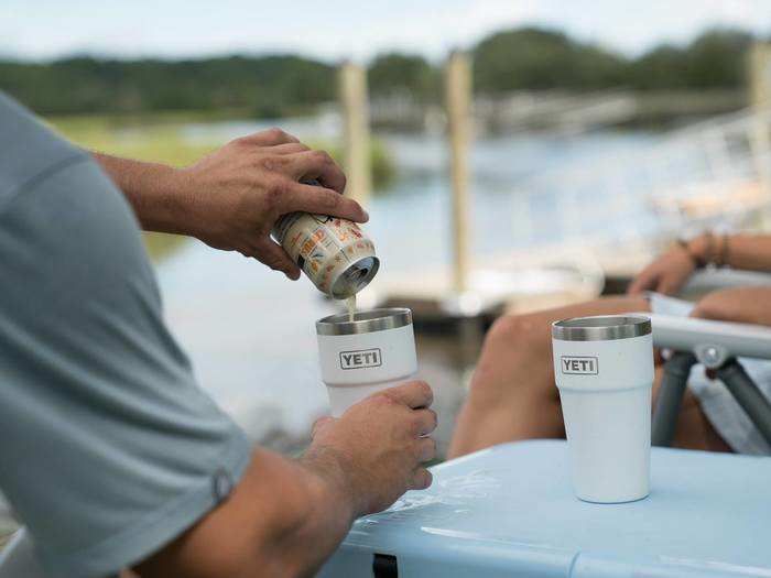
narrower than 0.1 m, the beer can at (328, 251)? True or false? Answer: true
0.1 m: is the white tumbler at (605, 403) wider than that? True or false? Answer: false
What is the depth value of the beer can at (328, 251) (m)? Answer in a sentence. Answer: The range from the camera to the beer can at (328, 251) is 1.44 m.
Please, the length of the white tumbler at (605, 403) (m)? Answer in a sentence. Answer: The object referred to as the white tumbler at (605, 403) is roughly 0.16 m long.
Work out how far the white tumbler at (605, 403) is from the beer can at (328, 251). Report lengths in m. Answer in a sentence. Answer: A string stretched from the white tumbler at (605, 403) to the beer can at (328, 251) would measure 0.28 m.
